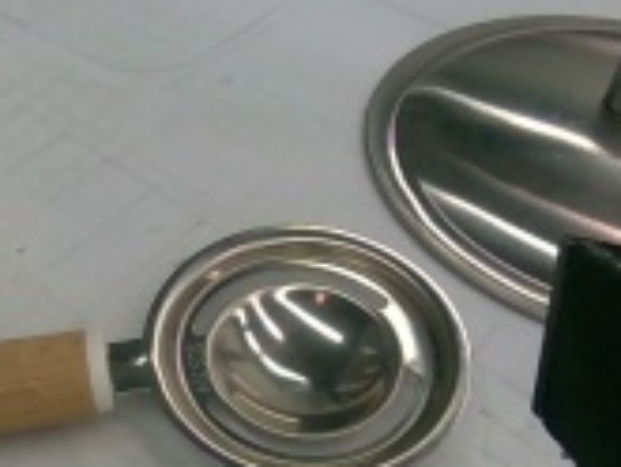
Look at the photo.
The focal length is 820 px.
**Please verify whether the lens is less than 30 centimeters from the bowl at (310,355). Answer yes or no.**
Yes

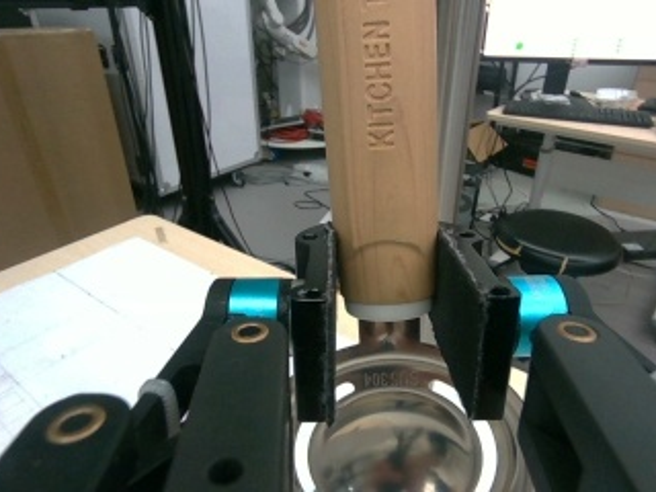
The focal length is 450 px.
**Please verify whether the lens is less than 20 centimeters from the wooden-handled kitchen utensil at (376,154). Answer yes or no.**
Yes

